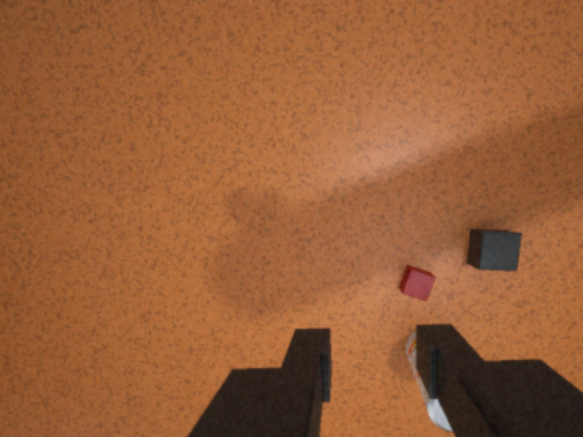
**Does the hand have to go higher or lower in its camera image to point at the spot at pixel (501, 7)?**
Up, in its own frame.

**how far is the spot at pixel (131, 279) off the gripper centerline, left or right? [cm] Round it.**
Roughly 27cm to the left.

**Tell me which way, left or right, the TCP should go for the spot at pixel (501, 7).**
right

**Does aligning the hand with the block seen at (494, 249) involve moving right? (Y/N)**
Y

**How much more forward travel do the fingers need to be level with the spot at pixel (501, 7)? [cm] Round it.**
Approximately 29cm.

**How far left/right must the TCP travel to sit in line with the cube seen at (417, 283)? [cm] Round it.**
7cm to the right to line up with the cube seen at (417, 283).

**From fingertips to the spot at pixel (167, 301), what's the distance? [cm] Round it.**
38cm.

**Along the line the hand is pointing, how far ahead of the fingertips does the cube seen at (417, 283) lie? [cm] Round it.**
Still 26cm.

